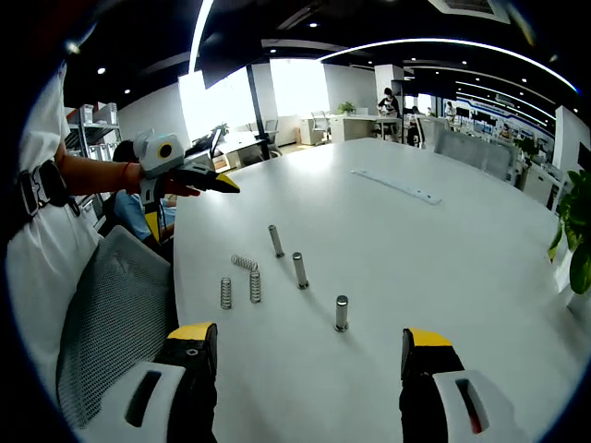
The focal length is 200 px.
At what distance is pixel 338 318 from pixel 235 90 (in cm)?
453.0

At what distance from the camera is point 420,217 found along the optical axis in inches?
14.31

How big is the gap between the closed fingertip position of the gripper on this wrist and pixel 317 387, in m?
0.10

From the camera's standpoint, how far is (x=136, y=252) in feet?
0.87

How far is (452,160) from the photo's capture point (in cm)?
71.2

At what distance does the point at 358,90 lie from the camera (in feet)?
14.23

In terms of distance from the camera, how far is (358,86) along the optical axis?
14.003ft

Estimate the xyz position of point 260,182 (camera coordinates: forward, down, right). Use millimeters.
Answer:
(620, -179, -142)

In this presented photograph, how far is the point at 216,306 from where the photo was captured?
251 mm

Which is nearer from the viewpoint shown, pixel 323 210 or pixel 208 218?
pixel 323 210

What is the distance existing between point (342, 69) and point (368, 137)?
2409mm

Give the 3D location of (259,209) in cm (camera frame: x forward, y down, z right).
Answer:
(46.8, -6.7, -10.7)

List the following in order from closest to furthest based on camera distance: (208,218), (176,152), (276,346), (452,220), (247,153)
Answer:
(276,346), (176,152), (452,220), (208,218), (247,153)

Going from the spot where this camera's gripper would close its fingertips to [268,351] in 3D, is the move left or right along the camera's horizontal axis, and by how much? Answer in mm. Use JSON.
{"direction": "left", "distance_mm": 45}

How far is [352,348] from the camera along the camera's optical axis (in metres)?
0.19

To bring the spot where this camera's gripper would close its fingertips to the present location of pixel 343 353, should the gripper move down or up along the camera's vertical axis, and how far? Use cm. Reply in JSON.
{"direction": "down", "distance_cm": 6.6}

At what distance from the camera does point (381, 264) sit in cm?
28.0

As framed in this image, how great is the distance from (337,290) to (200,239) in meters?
0.32

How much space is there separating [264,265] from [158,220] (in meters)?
0.18

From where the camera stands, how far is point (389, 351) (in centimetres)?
17.5

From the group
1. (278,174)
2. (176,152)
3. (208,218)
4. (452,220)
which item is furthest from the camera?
(278,174)

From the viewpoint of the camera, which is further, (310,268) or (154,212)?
(310,268)

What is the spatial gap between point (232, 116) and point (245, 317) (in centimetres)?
435.4

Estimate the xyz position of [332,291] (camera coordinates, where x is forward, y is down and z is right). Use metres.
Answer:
(0.255, 0.074, 0.039)

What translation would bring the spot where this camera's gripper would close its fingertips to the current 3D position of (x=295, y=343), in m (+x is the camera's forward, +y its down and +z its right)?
(0.075, 0.061, -0.014)

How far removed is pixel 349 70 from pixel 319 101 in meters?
1.48

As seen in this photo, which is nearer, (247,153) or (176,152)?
(176,152)
